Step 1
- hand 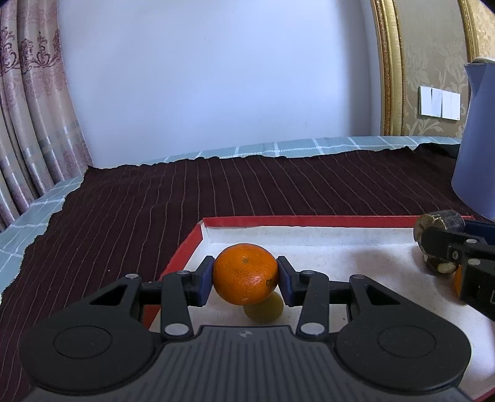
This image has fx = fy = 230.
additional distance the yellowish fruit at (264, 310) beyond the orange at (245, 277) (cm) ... 3.6
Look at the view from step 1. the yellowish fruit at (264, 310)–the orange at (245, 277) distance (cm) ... 5.5
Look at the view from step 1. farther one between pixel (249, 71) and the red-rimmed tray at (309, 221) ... pixel (249, 71)
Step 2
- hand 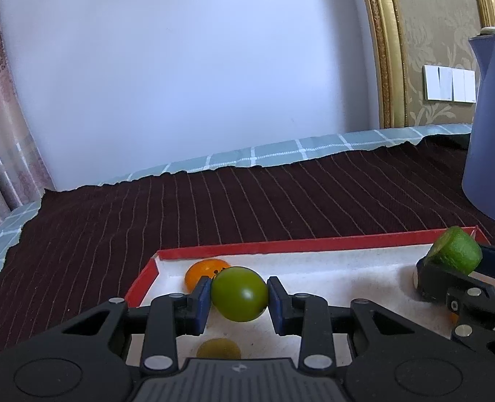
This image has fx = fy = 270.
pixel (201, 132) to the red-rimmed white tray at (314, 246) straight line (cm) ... 64.6
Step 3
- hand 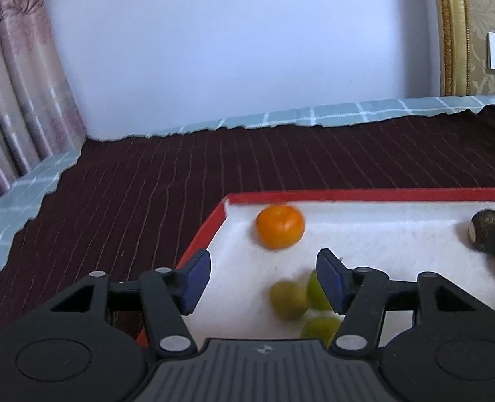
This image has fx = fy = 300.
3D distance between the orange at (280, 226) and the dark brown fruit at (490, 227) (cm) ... 18.5
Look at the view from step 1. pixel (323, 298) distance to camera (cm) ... 7.8
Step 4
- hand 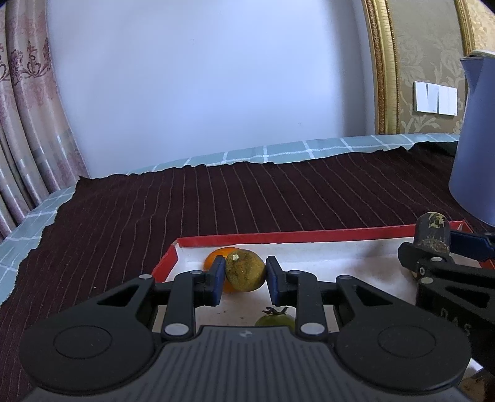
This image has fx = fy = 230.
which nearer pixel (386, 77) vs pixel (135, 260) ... pixel (135, 260)
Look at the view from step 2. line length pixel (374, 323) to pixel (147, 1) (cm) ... 85.5
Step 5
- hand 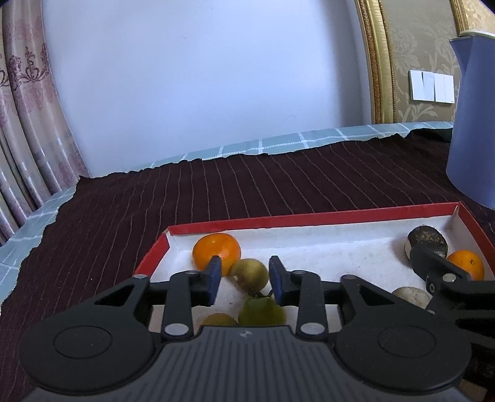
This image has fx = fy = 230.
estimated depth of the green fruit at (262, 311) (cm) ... 14.0
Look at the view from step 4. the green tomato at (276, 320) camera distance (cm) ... 14.4
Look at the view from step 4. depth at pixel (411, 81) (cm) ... 45.1
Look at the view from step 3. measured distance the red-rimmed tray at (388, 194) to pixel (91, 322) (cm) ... 25.0
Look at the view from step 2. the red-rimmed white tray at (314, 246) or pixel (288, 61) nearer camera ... red-rimmed white tray at (314, 246)
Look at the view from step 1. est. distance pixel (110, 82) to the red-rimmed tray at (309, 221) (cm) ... 92.9
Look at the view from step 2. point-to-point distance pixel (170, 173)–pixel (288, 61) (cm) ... 44.2
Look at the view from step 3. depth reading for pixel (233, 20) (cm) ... 70.0
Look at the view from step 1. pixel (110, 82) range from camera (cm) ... 71.4
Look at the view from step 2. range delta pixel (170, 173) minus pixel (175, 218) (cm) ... 12.6
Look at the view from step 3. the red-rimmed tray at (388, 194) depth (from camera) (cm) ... 24.9
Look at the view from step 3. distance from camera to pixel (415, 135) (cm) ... 38.3
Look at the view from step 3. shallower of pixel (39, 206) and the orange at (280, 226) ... orange at (280, 226)
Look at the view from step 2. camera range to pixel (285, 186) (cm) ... 38.0
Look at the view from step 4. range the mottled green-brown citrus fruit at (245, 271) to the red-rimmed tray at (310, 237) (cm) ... 9.1
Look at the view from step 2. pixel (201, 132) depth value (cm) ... 79.0
